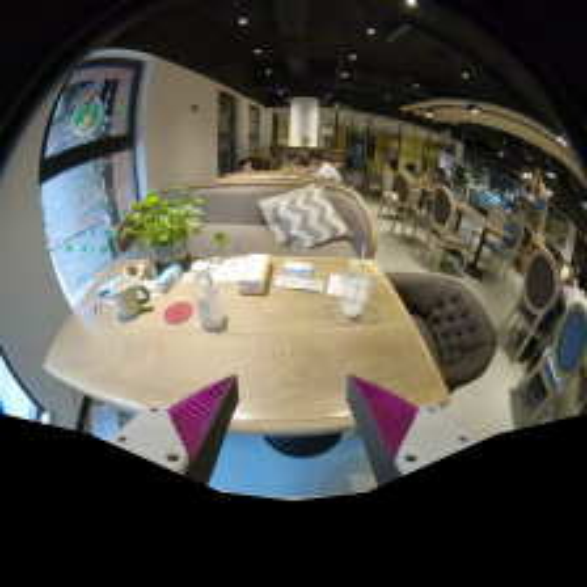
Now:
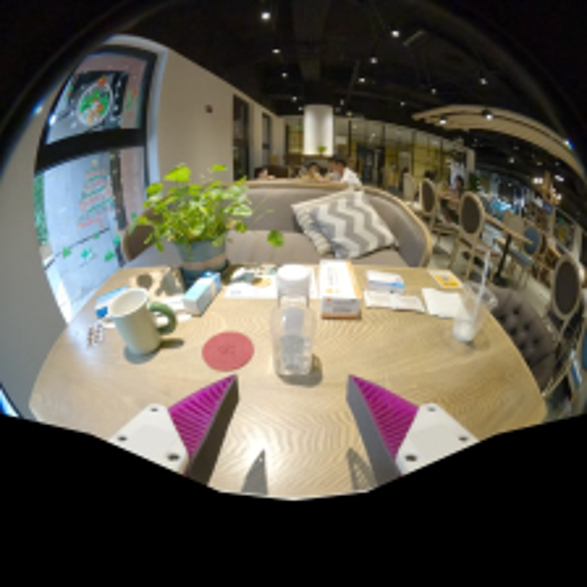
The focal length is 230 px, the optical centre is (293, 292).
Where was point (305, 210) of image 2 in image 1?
[268, 207]
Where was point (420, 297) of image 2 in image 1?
[325, 281]
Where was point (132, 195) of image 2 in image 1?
[123, 194]
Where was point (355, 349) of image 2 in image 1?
[253, 314]
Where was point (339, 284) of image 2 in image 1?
[252, 271]
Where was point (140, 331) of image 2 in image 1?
[129, 302]
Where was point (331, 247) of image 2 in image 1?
[288, 239]
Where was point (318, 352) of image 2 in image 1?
[229, 314]
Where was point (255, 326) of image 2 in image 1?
[197, 298]
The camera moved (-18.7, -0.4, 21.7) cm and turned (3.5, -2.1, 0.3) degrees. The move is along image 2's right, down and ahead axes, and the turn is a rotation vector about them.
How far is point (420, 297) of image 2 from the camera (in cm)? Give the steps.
Same point in image 1: (325, 281)
Lens distortion: too large to triangulate
Depth ≈ 51.2 cm
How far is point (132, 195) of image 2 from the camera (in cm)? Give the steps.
Same point in image 1: (123, 194)
Lens distortion: too large to triangulate
Depth ≈ 134.5 cm
